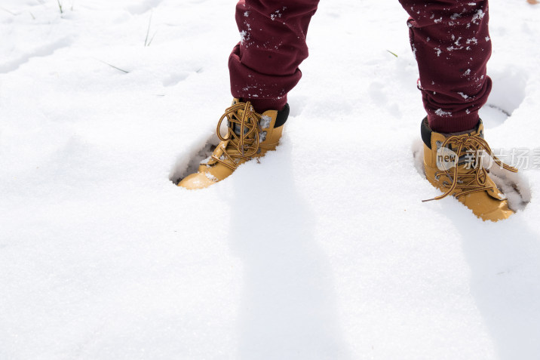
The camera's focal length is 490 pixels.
estimated 3D distance, pixel (382, 176) to the tan boot at (239, 143): 11.0 in.
depth at the tan boot at (239, 143): 37.3 in.
pixel (282, 269) z-depth: 30.6 in.
